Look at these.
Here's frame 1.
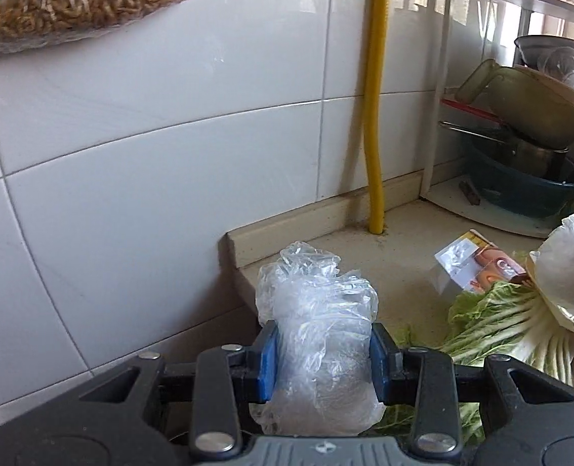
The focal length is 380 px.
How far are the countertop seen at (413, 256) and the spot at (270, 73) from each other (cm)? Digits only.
25.8
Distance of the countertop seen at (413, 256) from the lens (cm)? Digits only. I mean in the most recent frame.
42.5
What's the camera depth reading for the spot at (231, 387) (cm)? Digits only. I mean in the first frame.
7.9
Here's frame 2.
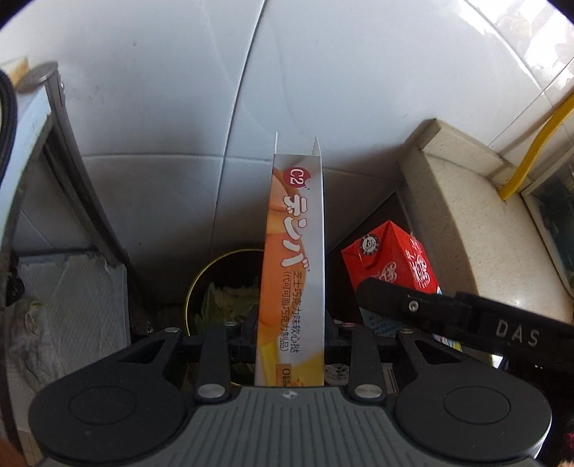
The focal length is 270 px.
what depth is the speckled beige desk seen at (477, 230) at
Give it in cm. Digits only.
22.8
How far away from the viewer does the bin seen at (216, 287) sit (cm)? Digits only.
46.1
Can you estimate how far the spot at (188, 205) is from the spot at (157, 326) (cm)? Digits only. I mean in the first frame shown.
14.3
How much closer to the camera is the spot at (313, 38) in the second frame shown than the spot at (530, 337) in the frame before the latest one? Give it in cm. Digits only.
11.0
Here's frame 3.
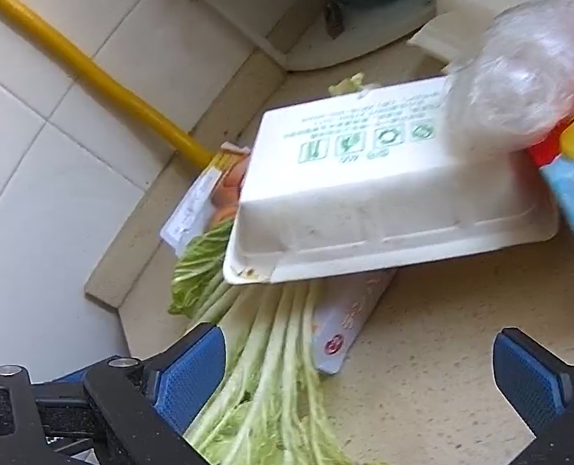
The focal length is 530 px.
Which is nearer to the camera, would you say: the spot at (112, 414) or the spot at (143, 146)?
spot at (112, 414)
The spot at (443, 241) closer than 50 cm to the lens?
yes
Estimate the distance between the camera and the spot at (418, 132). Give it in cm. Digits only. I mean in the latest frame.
22.3
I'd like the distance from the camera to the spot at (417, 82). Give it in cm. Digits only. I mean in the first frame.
43.8
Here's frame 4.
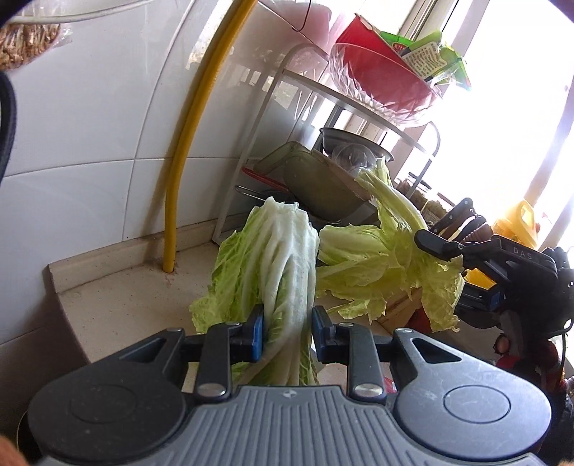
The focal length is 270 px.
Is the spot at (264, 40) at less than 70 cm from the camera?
yes
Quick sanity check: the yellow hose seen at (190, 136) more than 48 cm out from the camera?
no
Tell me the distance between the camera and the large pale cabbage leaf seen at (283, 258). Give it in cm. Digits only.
13.4
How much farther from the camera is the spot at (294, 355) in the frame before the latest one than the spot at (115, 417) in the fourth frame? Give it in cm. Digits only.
21.2
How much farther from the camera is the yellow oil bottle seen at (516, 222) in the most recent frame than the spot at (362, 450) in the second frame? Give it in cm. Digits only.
36.8
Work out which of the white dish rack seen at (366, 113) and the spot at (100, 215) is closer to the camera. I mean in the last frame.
spot at (100, 215)
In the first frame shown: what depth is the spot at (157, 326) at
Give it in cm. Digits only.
38.6
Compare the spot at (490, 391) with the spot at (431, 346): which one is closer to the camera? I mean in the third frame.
spot at (490, 391)
